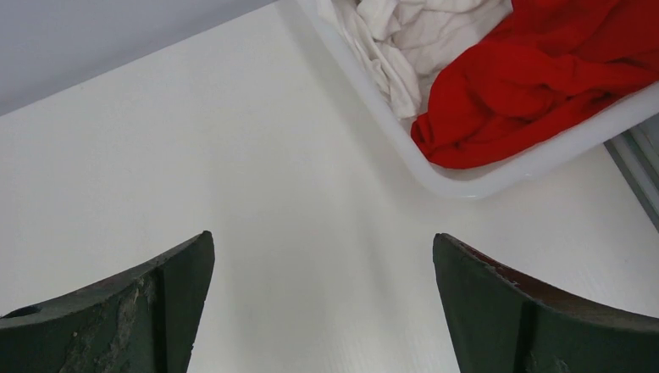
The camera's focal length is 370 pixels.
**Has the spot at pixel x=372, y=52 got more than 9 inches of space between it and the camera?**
Yes

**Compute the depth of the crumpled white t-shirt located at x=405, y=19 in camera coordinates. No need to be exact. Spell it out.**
Fifteen inches

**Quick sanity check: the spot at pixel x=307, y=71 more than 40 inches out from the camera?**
No

